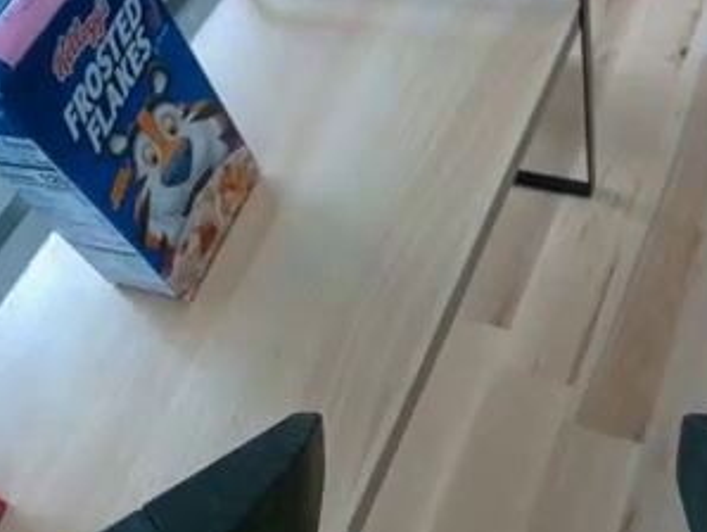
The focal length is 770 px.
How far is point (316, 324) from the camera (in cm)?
30.0
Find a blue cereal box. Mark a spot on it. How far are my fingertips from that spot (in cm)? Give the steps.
Where the fingertips would meet: at (512, 452), depth ≈ 11.0 cm
Blue cereal box: at (65, 84), depth ≈ 23.7 cm
Forward = object depth − fingertip depth = 23.7 − 11.0 = 12.7 cm
Right of the fingertips ≈ -12.7 cm
Down from the fingertips ≈ -9.1 cm
Straight-line distance = √(forward² + right² + down²) = √(12.7² + (-12.7)² + (-9.1)²) = 20.1 cm
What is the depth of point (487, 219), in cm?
31.2
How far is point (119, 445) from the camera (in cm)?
28.9
